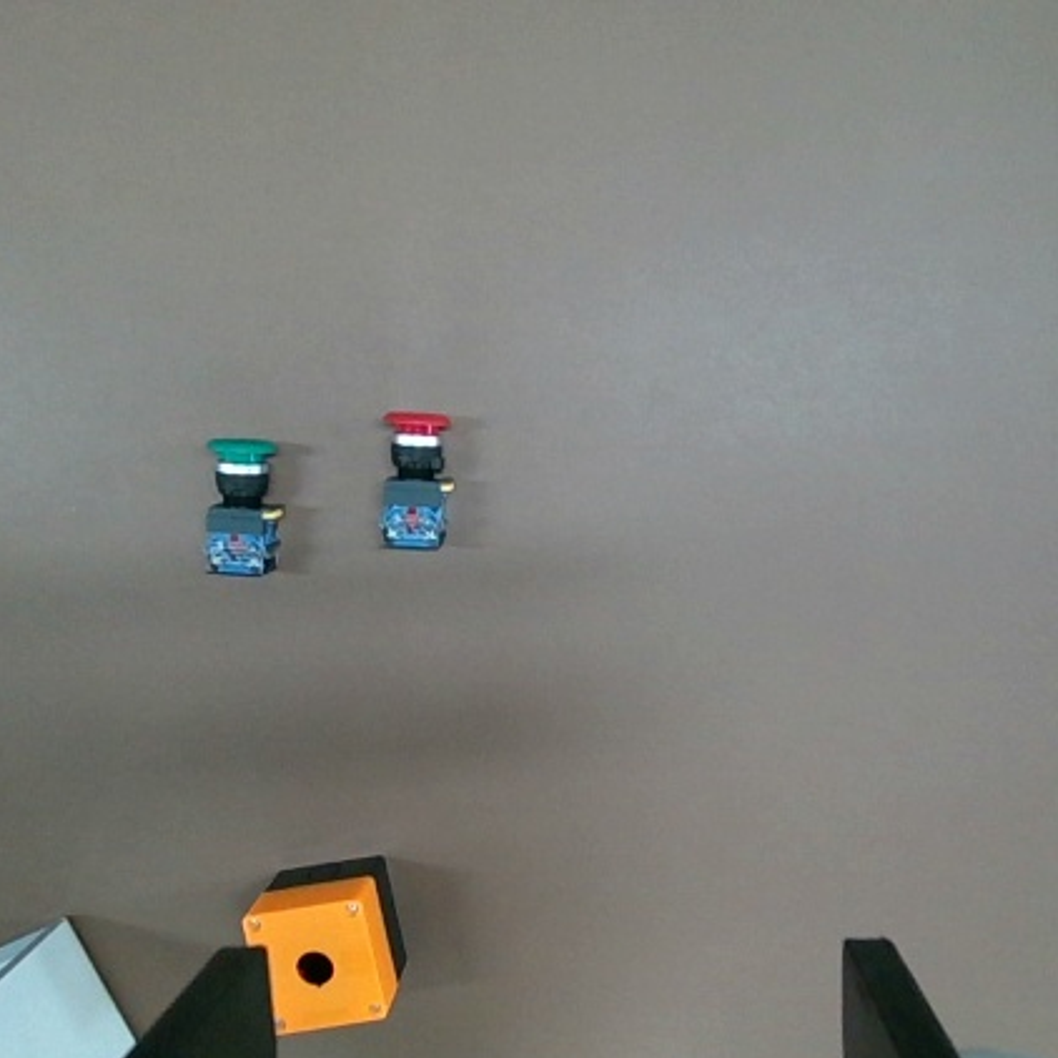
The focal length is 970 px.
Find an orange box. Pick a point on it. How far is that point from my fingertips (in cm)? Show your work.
Where the fingertips would meet: pixel (558, 959), depth ≈ 16.4 cm
Orange box: pixel (324, 921), depth ≈ 56.5 cm
Forward = object depth - fingertip depth = 56.5 - 16.4 = 40.1 cm
Right of the fingertips ≈ -16.3 cm
Down from the fingertips ≈ 12.5 cm
Distance = √(forward² + right² + down²) = √(40.1² + (-16.3)² + 12.5²) = 45.1 cm
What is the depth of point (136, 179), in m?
0.552
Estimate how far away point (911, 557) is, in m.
0.599
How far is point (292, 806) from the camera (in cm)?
61.8
